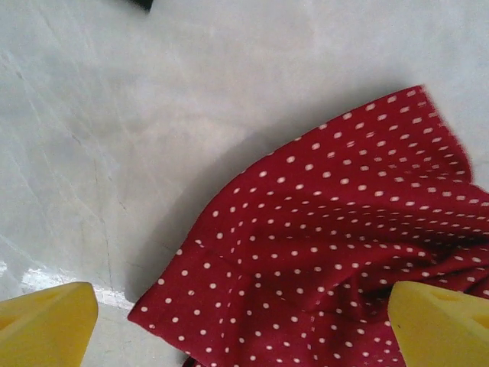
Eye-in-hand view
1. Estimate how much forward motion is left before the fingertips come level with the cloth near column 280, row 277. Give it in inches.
3
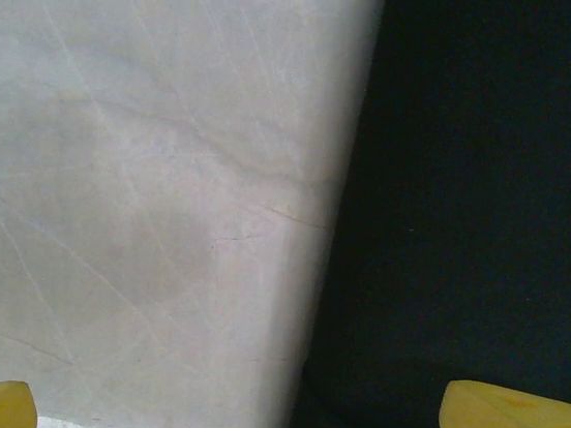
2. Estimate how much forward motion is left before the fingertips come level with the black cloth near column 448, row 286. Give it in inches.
3
